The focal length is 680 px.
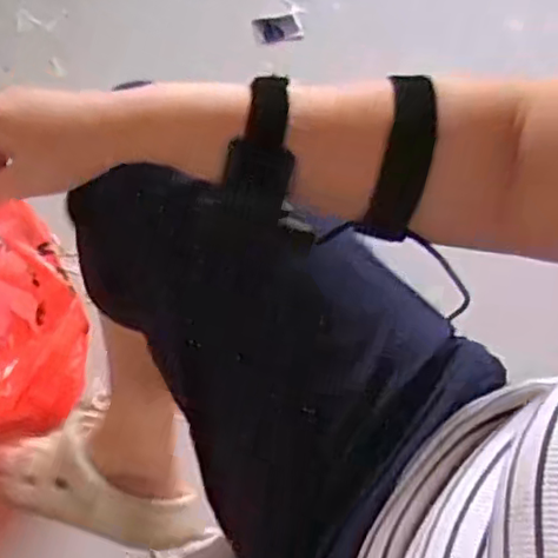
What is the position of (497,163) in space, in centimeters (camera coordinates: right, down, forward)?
(10.2, -5.8, 35.3)

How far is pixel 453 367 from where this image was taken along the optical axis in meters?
0.517

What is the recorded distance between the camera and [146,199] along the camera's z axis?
19.21 inches

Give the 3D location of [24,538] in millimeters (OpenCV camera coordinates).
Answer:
(-397, 398, 1060)

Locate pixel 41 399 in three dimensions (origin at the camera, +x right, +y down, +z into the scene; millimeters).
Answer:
(-351, 177, 991)

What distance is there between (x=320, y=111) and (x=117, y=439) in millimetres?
511

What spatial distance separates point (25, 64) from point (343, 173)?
128.6 centimetres

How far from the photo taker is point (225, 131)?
0.369m

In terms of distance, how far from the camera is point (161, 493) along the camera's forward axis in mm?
772

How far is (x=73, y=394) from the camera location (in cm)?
99.3

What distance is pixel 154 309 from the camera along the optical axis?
0.537 metres

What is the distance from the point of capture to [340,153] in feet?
1.220

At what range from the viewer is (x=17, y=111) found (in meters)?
0.367

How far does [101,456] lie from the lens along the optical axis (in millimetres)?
744

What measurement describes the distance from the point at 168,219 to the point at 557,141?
26.2 cm

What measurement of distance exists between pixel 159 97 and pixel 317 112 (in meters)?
0.085
